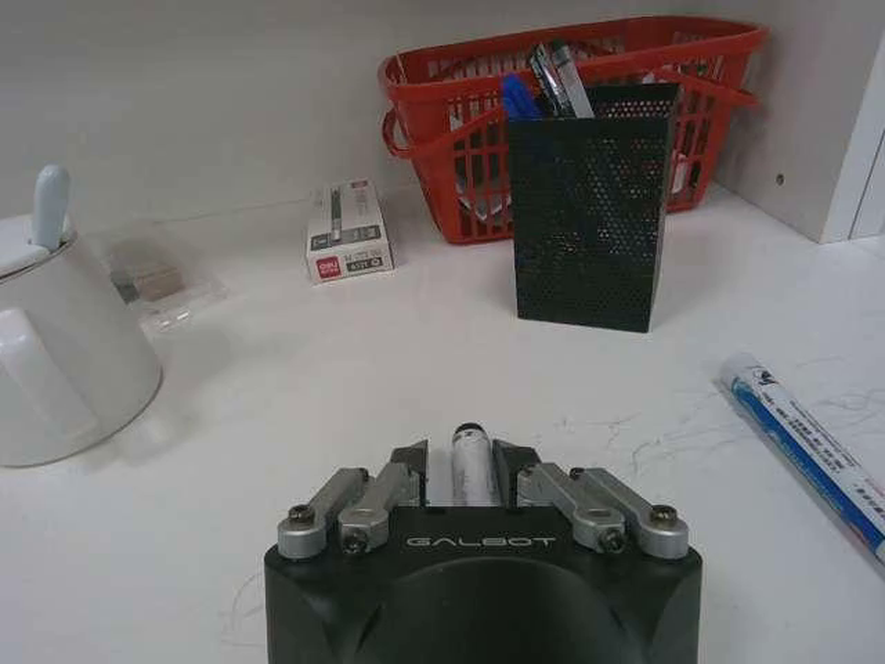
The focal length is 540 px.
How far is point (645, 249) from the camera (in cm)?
25.8
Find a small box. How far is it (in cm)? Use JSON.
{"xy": [347, 231], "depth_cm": 38.9}
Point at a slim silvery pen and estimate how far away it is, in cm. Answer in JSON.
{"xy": [469, 464], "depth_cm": 20.6}
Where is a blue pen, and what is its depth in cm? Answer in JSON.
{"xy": [520, 97], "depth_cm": 24.4}
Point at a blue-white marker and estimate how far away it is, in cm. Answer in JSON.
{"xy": [815, 450], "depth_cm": 19.3}
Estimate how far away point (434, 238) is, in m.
0.414
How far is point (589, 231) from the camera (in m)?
0.263
